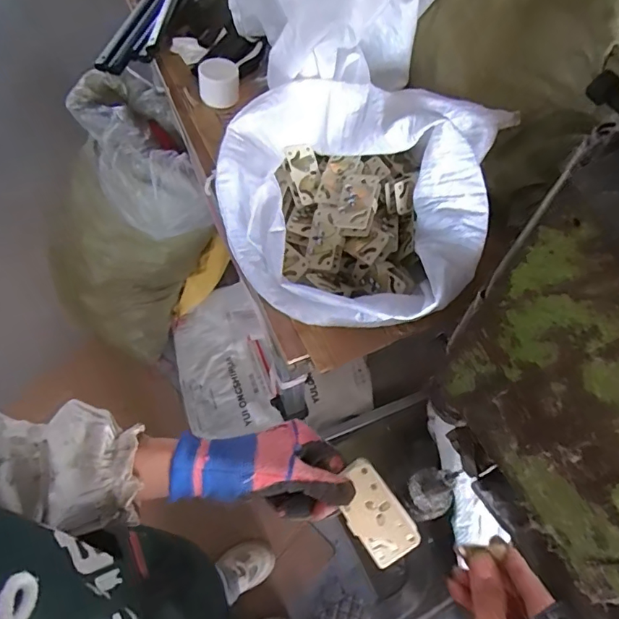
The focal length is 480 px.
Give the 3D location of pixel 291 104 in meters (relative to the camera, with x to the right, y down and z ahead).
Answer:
(-0.021, -0.247, 0.583)

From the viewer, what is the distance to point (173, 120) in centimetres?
118.8

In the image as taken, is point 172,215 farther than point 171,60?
Yes

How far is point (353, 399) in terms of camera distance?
1.424 m

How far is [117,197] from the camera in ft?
3.861

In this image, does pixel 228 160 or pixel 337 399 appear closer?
pixel 228 160

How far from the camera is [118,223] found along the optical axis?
1.223 meters

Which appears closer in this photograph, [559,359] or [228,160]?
[559,359]

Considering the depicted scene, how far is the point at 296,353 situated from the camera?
0.601 metres

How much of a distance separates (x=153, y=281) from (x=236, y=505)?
662 millimetres

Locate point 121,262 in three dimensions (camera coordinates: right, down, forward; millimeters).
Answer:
(-498, -123, 1281)

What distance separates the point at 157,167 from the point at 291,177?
1.955 feet

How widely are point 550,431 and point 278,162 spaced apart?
490 millimetres

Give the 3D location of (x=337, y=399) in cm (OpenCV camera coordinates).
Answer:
(8.3, 26.8, 144.1)

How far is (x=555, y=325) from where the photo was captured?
121 millimetres

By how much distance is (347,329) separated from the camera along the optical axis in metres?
0.611

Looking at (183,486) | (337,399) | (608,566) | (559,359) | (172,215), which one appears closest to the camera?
(559,359)

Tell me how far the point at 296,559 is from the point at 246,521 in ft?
0.539

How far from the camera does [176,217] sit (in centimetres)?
117.6

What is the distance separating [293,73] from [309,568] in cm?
117.1

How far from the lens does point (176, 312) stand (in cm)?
156.6

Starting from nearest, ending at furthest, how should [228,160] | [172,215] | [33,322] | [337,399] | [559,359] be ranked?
1. [559,359]
2. [228,160]
3. [172,215]
4. [337,399]
5. [33,322]

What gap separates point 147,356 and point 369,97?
1166mm
